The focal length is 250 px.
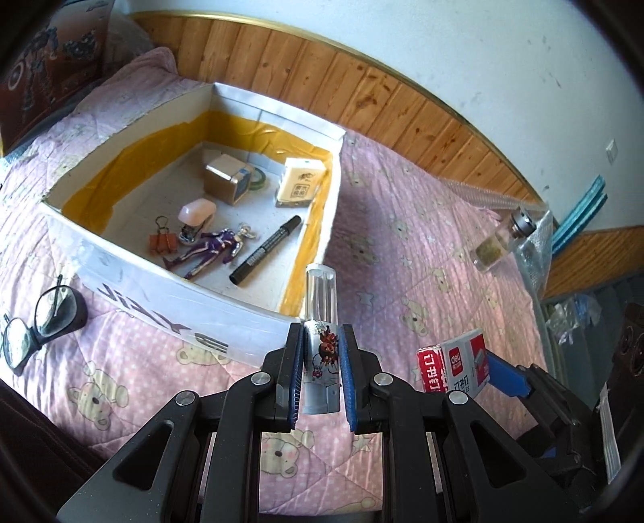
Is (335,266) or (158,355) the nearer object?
(158,355)

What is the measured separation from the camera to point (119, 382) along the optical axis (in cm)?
15.1

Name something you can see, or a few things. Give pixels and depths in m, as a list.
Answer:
- pink stapler (197, 217): 0.241 m
- white cardboard box (169, 306): 0.146 m
- black marker (266, 250): 0.284 m

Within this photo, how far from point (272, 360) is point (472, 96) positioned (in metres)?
0.795

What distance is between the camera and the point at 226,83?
53.4 cm

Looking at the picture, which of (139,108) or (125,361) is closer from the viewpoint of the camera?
(125,361)

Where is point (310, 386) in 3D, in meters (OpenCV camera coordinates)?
(-0.004, 0.057, 0.109)

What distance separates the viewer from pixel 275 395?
0.075 meters

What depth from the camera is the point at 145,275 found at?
0.389 ft

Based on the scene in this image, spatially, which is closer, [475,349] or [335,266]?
[475,349]

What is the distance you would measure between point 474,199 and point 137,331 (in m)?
0.965

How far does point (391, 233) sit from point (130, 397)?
446mm

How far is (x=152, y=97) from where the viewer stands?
0.397m

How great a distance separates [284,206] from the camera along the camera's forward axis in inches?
13.97

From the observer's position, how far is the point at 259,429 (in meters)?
0.063

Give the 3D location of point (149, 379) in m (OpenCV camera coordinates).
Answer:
(-0.152, 0.101, 0.168)

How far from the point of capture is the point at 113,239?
216 mm

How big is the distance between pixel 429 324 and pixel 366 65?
624mm
